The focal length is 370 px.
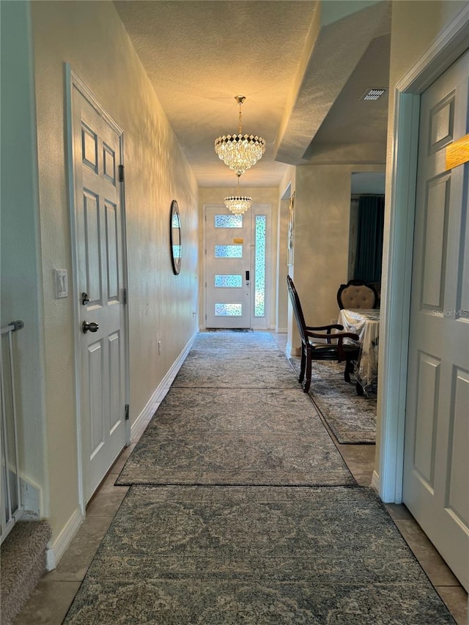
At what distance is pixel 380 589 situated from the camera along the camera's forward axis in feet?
4.47

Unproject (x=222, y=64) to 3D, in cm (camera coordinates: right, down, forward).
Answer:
(-9, -185, 279)

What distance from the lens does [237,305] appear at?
7.53 metres

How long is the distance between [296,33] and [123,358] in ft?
7.79

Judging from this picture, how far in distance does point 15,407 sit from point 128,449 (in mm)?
1240

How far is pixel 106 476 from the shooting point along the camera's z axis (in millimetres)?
2111

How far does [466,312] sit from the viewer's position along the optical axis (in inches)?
54.1

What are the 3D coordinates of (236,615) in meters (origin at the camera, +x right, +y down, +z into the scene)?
(0.01, 1.02, 1.26)

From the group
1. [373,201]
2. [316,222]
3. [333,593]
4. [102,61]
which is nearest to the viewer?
[333,593]

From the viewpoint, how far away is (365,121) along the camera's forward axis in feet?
13.4

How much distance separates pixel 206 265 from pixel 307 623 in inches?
257

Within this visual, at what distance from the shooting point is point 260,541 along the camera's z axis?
1603 millimetres

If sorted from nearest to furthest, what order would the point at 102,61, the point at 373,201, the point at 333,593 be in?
the point at 333,593, the point at 102,61, the point at 373,201

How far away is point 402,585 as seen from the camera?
54.2 inches

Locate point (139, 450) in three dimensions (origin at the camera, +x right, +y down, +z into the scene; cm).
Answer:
(-61, 90, 242)

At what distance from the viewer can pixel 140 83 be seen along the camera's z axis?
2.77m

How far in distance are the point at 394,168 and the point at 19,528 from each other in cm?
218

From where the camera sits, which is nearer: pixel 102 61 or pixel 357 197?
pixel 102 61

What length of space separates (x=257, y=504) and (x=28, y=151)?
181 centimetres

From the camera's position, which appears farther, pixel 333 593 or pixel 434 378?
pixel 434 378

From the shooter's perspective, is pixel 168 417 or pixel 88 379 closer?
pixel 88 379

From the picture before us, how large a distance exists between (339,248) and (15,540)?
4.77m

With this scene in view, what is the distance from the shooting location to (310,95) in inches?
114
